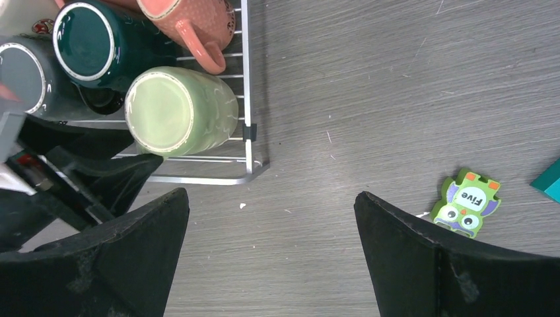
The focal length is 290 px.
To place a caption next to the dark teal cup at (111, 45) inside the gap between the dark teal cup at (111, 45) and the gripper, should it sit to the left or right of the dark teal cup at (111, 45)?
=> right
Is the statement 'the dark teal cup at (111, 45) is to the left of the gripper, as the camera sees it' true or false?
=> true
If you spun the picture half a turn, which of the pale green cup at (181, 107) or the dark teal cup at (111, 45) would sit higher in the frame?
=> the pale green cup
